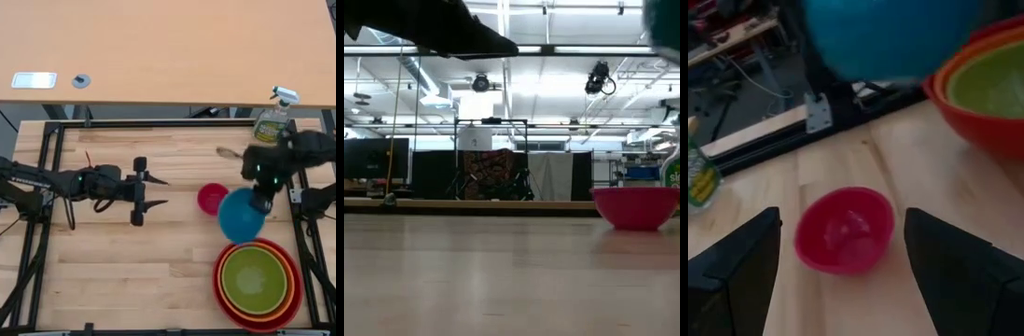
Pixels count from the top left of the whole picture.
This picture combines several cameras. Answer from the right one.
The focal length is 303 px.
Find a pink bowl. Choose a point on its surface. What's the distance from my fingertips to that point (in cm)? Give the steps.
Where the fingertips would meet: at (851, 223), depth ~ 11.0 cm
Pink bowl: at (846, 230), depth ~ 37.7 cm
Forward = object depth - fingertip depth = 37.7 - 11.0 = 26.7 cm
Right of the fingertips ~ 1.9 cm
Down from the fingertips ~ 5.4 cm
Straight-line distance = sqrt(forward**2 + right**2 + down**2) = sqrt(26.7**2 + 1.9**2 + 5.4**2) = 27.3 cm
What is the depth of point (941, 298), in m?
0.082
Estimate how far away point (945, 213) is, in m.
0.357
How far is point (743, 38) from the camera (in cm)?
242.8
